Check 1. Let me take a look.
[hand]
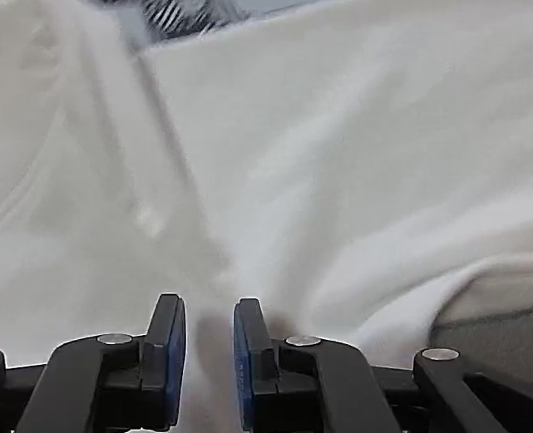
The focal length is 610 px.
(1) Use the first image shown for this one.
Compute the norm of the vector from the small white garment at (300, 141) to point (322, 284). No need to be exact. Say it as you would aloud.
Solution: two inches
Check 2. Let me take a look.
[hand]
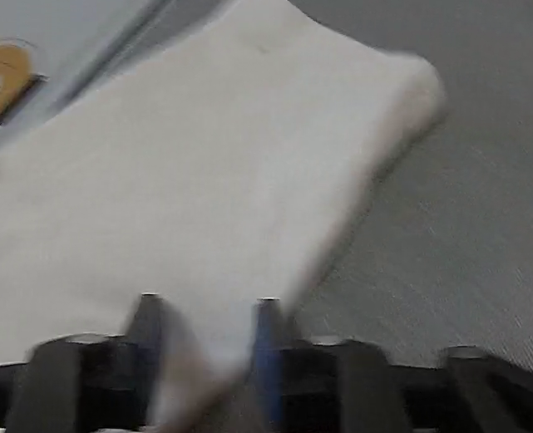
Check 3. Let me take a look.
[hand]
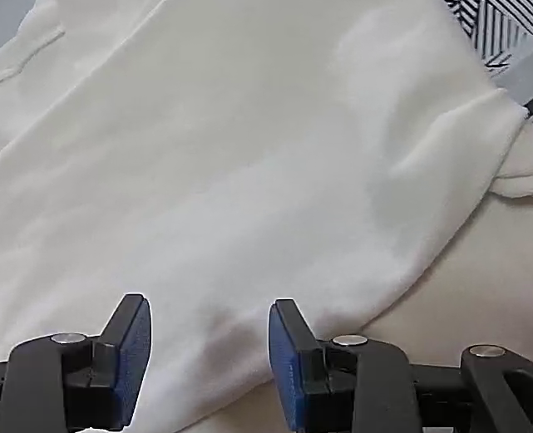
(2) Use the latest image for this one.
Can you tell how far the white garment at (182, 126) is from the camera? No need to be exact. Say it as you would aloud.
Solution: ten inches
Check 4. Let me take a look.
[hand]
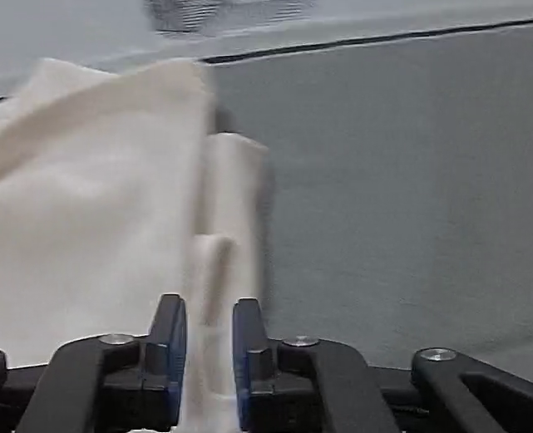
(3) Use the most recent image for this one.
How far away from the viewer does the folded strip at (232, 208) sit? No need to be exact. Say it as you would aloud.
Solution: eleven inches
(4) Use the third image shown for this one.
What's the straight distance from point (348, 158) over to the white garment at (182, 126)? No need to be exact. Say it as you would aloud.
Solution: three inches
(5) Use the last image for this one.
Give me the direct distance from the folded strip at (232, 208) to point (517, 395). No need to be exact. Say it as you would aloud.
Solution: eight inches
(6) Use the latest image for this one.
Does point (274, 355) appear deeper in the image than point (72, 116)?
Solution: nope
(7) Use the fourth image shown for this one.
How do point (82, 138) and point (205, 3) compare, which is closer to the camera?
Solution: point (82, 138)
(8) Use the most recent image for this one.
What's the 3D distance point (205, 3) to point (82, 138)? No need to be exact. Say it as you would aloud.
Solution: six inches
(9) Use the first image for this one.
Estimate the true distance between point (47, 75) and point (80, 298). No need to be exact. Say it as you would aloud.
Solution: four inches
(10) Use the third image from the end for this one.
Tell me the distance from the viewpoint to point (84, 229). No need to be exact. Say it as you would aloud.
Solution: seven inches
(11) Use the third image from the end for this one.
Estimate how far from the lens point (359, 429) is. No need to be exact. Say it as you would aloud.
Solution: three inches
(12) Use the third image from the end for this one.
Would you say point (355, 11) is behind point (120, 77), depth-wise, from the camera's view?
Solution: yep
